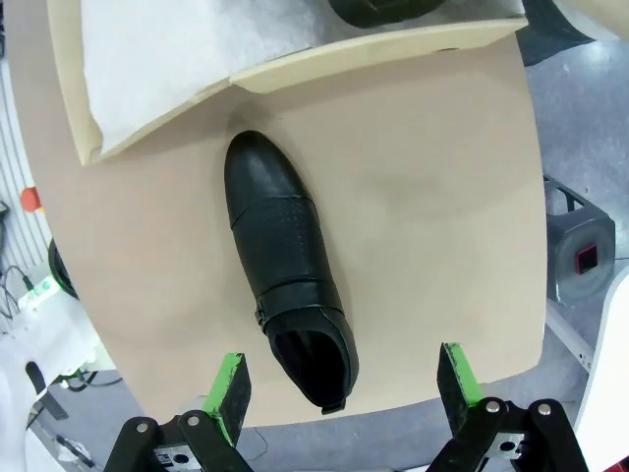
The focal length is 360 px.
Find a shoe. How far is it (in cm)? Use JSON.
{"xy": [273, 218], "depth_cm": 30.5}
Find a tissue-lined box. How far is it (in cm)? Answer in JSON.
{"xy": [477, 27], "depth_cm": 18.1}
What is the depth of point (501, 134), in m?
0.314
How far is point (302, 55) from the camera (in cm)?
19.5
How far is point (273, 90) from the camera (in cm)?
31.5
